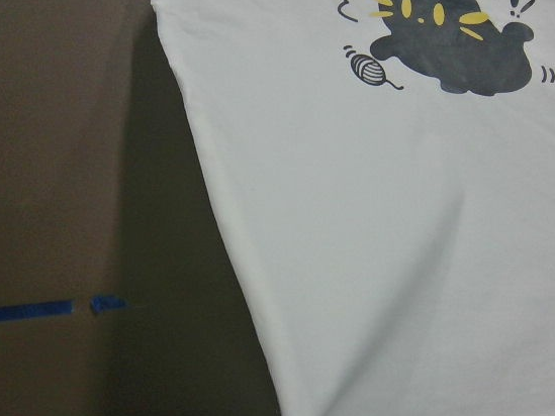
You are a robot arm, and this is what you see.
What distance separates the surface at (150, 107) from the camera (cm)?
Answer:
The surface at (150, 107) has a depth from the camera of 33.6 cm.
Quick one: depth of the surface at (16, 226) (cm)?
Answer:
From the lens, the surface at (16, 226) is about 30.2 cm away.
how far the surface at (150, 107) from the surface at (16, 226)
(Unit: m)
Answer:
As the crow flies, the surface at (150, 107) to the surface at (16, 226) is 0.120 m.
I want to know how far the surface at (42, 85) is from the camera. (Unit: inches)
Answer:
The distance between the lens and the surface at (42, 85) is 12.9 in.
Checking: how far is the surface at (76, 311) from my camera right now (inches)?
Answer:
The range from the camera to the surface at (76, 311) is 11.8 in.
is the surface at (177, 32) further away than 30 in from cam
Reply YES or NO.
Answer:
NO
